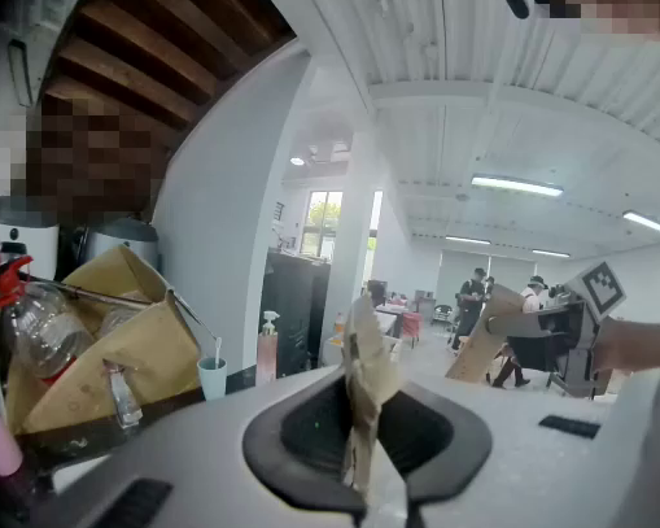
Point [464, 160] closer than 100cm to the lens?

No.

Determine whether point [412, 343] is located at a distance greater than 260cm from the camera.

Yes.

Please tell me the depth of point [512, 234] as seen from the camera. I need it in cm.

349.7cm from the camera.

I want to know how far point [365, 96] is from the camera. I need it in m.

It's about 1.328m away.

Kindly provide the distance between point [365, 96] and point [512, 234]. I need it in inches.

About 185.6in apart.

